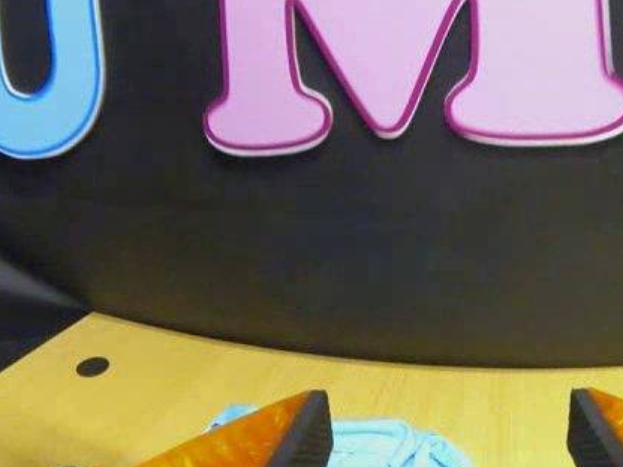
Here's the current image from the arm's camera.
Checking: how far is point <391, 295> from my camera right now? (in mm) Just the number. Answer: 485
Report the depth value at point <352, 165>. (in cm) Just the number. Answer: 39.8
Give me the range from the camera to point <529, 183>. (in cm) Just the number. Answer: 35.5
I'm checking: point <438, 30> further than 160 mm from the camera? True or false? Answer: True
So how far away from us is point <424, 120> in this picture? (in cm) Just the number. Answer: 35.3
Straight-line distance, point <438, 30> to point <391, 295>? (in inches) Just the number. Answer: 11.7
